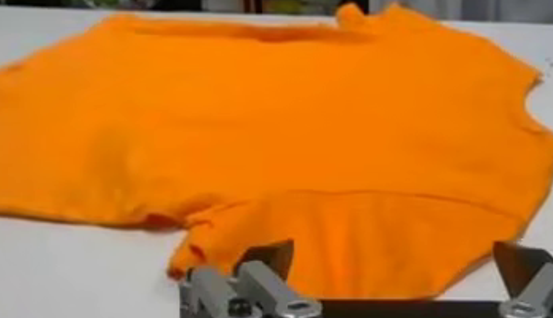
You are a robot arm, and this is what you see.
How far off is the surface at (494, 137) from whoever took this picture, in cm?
37.5 cm, roughly.
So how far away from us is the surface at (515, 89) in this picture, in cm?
Maybe 44.7 cm.
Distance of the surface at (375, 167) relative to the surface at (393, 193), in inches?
Looks like 1.4 in.
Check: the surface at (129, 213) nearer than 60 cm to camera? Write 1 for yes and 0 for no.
1
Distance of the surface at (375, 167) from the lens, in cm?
Estimated at 35.5 cm.
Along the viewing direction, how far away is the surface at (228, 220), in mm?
That's 309 mm.
